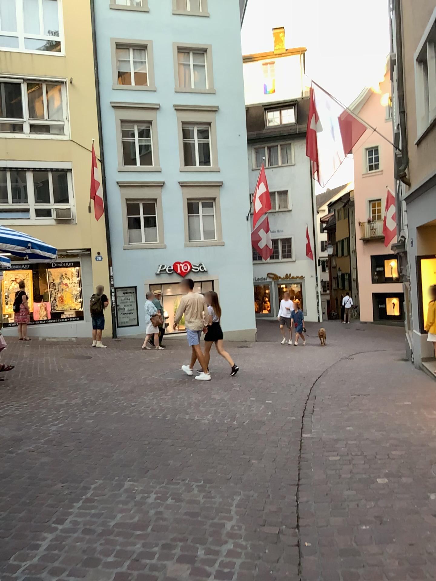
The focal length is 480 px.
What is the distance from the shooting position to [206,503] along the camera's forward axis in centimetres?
316

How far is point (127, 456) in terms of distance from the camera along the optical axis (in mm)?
4031

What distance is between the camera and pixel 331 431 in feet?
15.6

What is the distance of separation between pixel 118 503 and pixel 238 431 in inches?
74.1

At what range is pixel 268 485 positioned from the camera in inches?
137

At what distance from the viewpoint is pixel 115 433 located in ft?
15.2

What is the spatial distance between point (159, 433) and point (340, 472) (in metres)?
1.80

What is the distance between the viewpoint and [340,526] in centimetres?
285

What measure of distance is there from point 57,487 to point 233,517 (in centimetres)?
128

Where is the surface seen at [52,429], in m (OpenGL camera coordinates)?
(-1.62, -1.42, -4.73)

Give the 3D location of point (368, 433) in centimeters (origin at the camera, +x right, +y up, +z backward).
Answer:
(144, -143, -462)

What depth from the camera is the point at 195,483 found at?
3496 millimetres

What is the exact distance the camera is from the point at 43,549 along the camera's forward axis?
2590mm

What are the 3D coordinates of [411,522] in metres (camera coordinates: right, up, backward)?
(1.14, -1.40, -2.84)

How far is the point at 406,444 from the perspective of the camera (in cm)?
423
